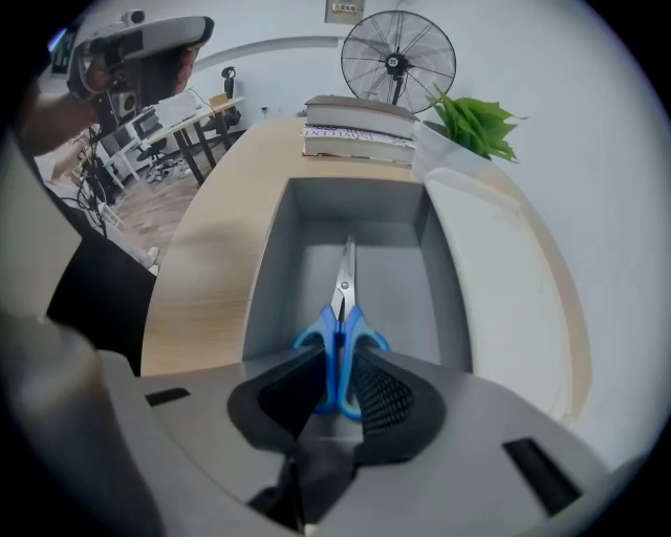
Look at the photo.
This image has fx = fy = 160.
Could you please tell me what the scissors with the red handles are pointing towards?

The scissors' handles are actually blue, and their blades point towards the far side of the grey box.

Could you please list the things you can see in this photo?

I can see scissors, an open grey box, gripper jaws, a stack of books, a leafy green plant, a fan, a wooden table, and a hand holding a device.

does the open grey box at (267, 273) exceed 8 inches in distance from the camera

No

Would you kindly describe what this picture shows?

A wide-angle view shows a gripper's black jaws at a pair of scissors over an open grey box on a table, with books, a plant and a fan behind it.

